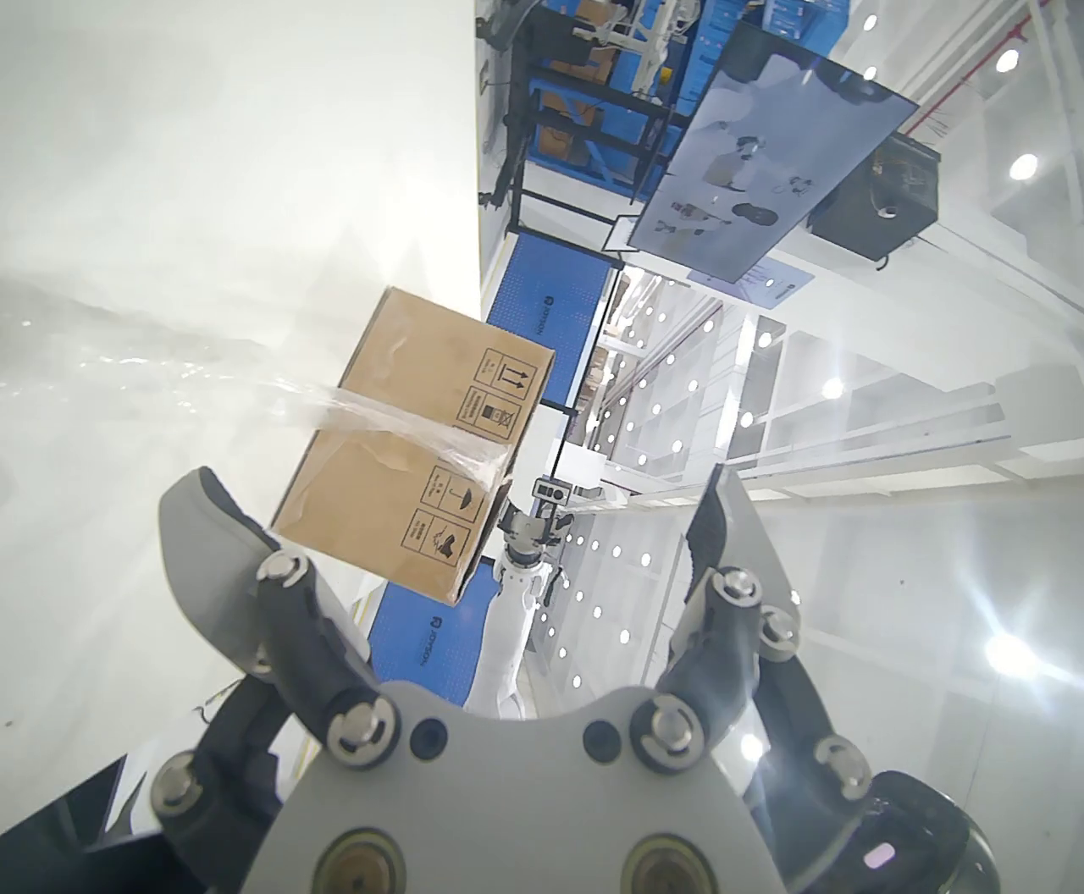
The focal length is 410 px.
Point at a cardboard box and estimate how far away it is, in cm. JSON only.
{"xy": [378, 501], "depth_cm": 32.9}
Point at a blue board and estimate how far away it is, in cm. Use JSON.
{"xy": [551, 287], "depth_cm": 375.6}
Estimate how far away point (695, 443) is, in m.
5.67
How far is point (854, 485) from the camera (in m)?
4.36
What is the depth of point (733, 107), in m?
1.81
